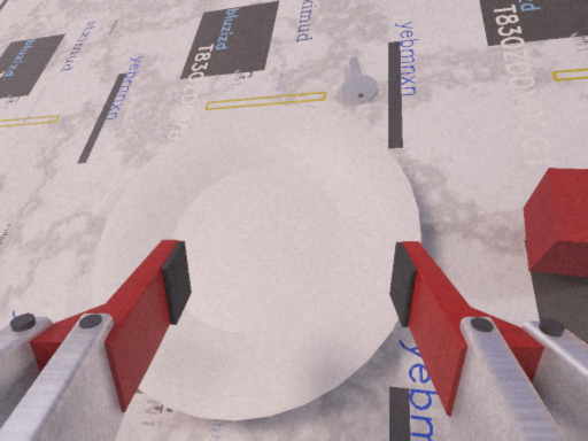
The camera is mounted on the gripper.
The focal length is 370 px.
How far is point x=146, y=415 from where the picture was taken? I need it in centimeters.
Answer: around 18.9 centimetres
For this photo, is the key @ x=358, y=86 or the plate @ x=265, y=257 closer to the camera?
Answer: the plate
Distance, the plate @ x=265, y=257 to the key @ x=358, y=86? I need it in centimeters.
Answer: around 14.1 centimetres
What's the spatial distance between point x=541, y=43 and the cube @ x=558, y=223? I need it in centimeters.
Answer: around 16.3 centimetres
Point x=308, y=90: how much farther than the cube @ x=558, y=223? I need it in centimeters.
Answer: around 12.2 centimetres
